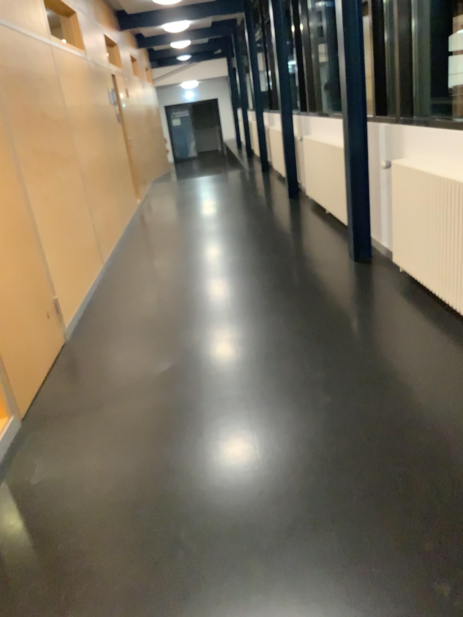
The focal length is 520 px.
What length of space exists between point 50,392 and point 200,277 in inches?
74.0

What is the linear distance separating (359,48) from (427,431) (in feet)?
9.64

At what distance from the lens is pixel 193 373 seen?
2914mm

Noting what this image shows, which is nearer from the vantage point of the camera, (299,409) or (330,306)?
(299,409)

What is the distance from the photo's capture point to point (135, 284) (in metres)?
4.56

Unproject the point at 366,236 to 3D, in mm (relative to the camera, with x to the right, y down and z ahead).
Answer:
(1127, -543, 4277)

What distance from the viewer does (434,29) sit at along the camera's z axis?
3.82 m

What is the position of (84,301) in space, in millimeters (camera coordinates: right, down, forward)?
(-1214, -4, 4297)

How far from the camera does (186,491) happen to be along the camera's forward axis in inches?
79.4

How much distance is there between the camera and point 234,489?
1.99 metres

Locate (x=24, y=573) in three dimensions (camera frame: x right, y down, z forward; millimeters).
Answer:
(-698, 920, 1748)

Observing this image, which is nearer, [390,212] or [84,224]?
[390,212]

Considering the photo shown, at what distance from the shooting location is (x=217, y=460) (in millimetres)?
2170

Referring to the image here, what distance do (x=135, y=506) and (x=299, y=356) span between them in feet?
4.27

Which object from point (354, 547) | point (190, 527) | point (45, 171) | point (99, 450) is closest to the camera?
point (354, 547)

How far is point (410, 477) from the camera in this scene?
75.9 inches

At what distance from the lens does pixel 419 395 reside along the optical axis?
7.89ft

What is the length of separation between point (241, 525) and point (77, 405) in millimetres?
1287

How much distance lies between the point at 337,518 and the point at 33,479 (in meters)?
1.28

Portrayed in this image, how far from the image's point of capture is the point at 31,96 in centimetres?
368

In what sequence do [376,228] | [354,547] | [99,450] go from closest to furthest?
[354,547], [99,450], [376,228]

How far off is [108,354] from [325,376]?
55.9 inches

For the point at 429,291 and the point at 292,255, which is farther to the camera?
the point at 292,255
